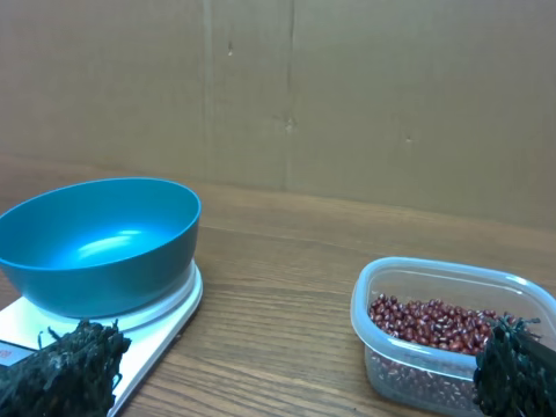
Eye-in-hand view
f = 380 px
In the actual world, the surface at (x=217, y=247) is how far from the surface at (x=17, y=299)? Round it. Reply in plain English.
Taking depth into account, the surface at (x=217, y=247) and the surface at (x=17, y=299) are 8 in apart.
Range to the surface at (x=465, y=272)? Round it. Reply in plain English.
The image puts the surface at (x=465, y=272) at a depth of 13 in.
Is it the case that the surface at (x=217, y=247) is closer to the camera than the surface at (x=17, y=299)? Return a boolean.
False
does the camera sit more than 2 in from the surface at (x=491, y=374)
Return a boolean.
True
If I'm looking through this camera, how far away is the surface at (x=231, y=350)? Round it. Reply in plain English.
The distance between the camera and the surface at (x=231, y=350) comes out to 13 in.
